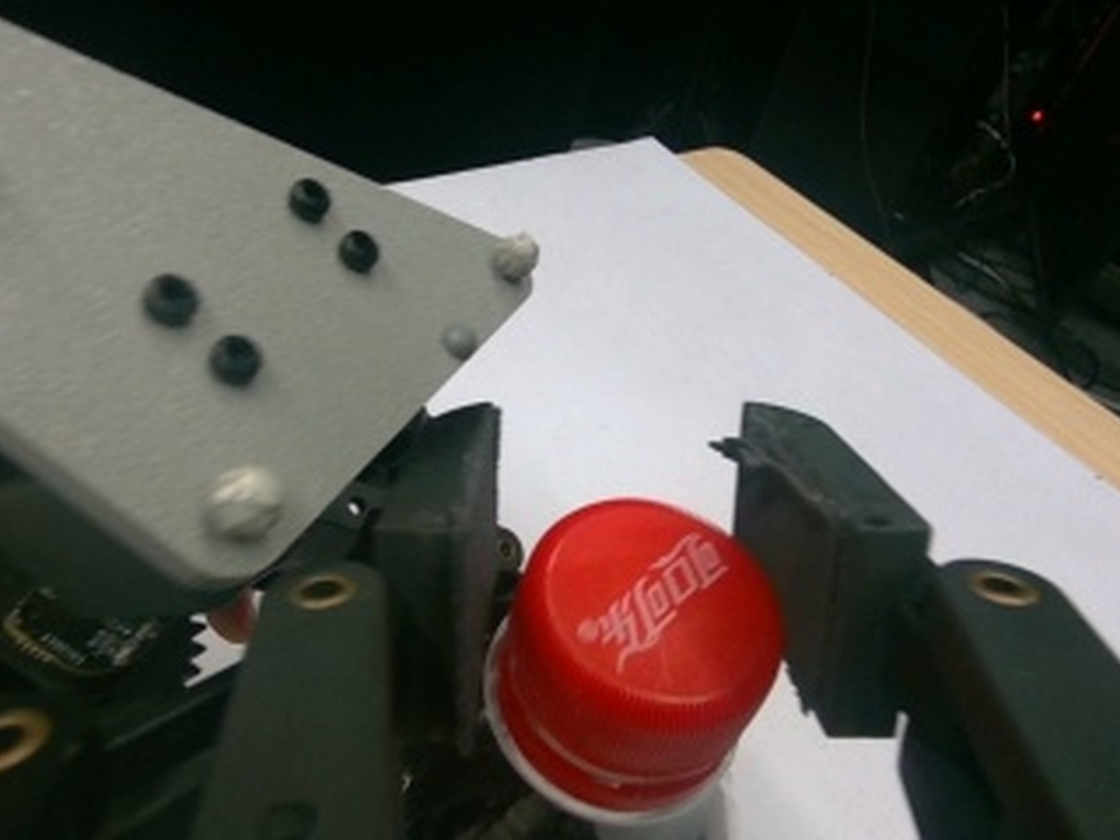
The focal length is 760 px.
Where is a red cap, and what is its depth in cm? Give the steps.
Location: (638, 649)
Endpoints: (520, 589), (745, 724)
Apparent size = sqrt((745 - 520)^2 + (724 - 589)^2) = 262 px
Physical size: about 2.9 cm
Depth = focal length * physical size / apparent size = 760 * 2.9 / 262 = 8.4 cm
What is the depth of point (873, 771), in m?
0.277
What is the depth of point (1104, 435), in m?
0.466
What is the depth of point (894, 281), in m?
0.554
